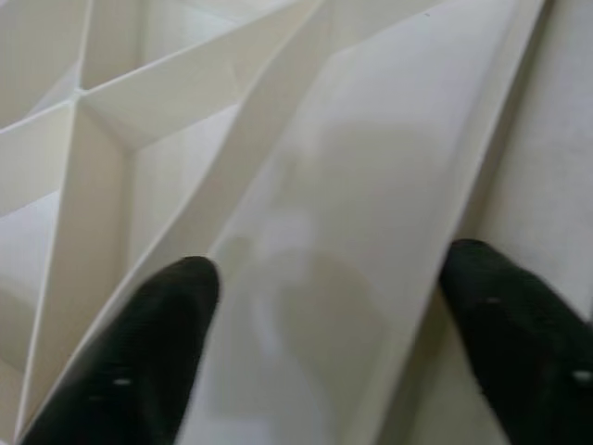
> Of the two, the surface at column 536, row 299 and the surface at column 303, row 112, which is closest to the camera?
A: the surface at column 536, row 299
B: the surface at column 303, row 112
A
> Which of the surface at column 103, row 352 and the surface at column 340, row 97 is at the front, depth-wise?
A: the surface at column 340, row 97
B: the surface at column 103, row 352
B
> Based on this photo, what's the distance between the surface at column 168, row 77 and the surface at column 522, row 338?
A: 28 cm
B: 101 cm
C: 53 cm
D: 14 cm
D
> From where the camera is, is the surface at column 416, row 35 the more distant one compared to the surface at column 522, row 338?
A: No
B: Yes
B
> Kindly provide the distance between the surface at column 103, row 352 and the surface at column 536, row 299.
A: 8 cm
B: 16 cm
A
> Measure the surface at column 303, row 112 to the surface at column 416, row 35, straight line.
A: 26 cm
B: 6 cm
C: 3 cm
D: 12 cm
B
